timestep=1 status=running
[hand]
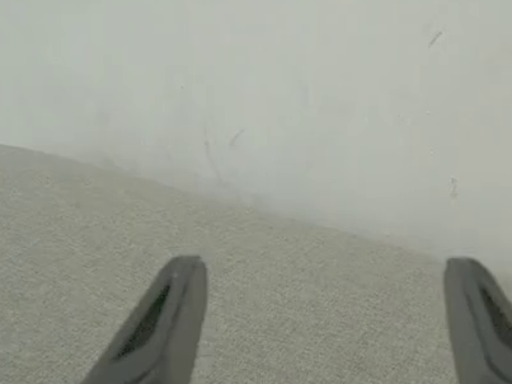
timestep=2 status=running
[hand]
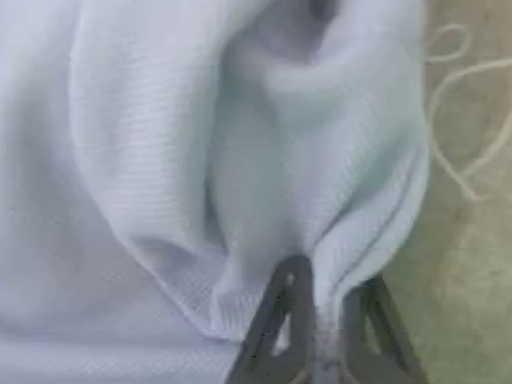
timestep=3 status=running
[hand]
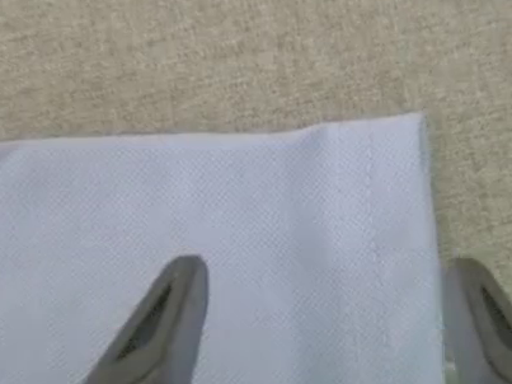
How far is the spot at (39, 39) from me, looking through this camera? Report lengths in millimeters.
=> Estimated at 154 millimetres.
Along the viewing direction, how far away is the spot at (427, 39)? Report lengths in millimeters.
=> Depth: 142 millimetres.
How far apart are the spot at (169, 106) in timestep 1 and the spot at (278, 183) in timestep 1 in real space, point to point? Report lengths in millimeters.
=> approx 146 millimetres
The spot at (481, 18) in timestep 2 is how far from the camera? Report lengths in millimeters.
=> Around 116 millimetres.
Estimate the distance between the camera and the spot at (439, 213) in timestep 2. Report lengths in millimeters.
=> It's 111 millimetres away.
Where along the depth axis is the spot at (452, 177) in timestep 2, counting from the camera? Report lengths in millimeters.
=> I'd say 111 millimetres.
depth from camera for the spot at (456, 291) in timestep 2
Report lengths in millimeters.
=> Its depth is about 108 millimetres.
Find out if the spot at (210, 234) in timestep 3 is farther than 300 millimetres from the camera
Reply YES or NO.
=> NO
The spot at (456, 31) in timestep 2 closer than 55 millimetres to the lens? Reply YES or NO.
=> NO
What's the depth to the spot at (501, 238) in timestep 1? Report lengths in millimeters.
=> 528 millimetres or so.
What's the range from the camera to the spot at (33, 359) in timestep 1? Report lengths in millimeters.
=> Roughly 335 millimetres.
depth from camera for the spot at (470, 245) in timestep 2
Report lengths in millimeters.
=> 108 millimetres from the camera.
